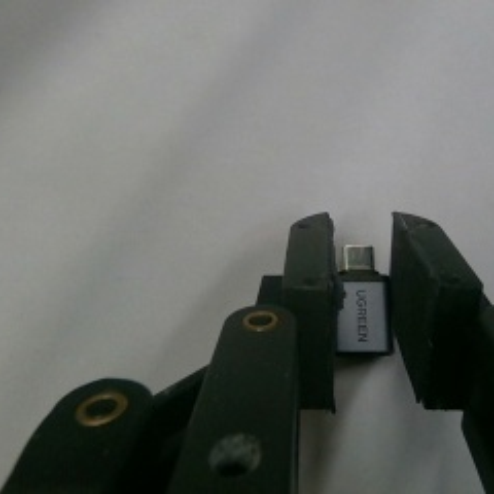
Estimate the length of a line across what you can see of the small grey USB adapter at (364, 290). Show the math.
Physical size ≈ 2.3 cm
Endpoints: (364, 245), (364, 353)
Size in the image = 353 - 245 = 108 px
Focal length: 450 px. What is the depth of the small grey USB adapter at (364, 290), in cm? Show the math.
Distance from the camera = focal length * physical size / size in the image = 450 * 2.3 / 108 = 9.6 cm
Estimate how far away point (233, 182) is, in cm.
12.2
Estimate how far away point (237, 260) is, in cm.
11.3
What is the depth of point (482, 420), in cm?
7.3
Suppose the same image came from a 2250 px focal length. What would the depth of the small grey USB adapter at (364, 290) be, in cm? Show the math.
Distance from the camera = focal length * physical size / size in the image = 2250 * 2.3 / 108 = 47.9 cm
